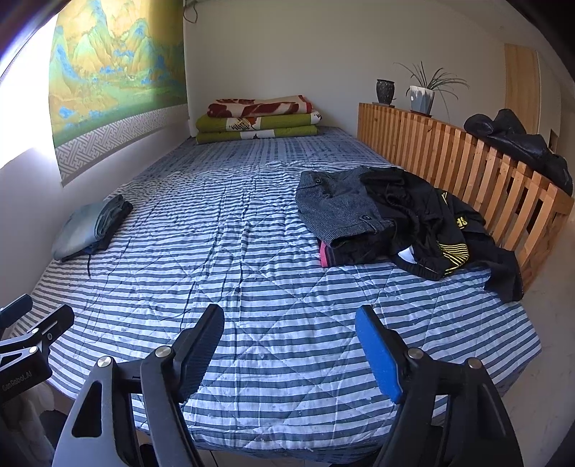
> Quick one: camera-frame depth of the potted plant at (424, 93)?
0.626 metres or so.
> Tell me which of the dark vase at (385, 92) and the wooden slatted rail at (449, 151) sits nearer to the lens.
The wooden slatted rail is in front.
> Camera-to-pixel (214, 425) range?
That's 0.195 metres.
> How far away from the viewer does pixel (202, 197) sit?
Estimated at 0.653 metres.
